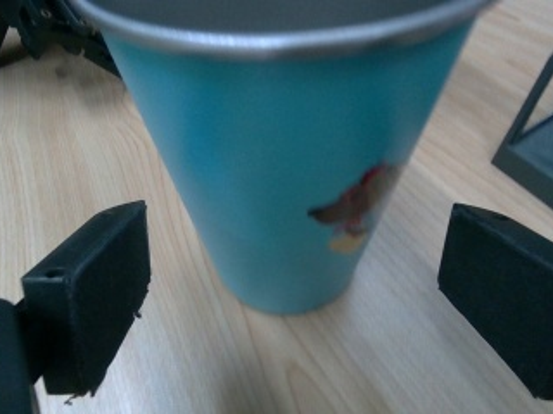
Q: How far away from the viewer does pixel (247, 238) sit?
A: Close to 9.8 cm.
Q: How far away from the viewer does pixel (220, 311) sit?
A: Close to 14.4 cm.
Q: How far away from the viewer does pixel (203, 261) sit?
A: Close to 15.9 cm.
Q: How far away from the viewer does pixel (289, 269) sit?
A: Close to 11.0 cm.
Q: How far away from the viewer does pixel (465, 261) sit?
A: Close to 8.7 cm.
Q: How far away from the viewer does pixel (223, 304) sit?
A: Close to 14.6 cm.
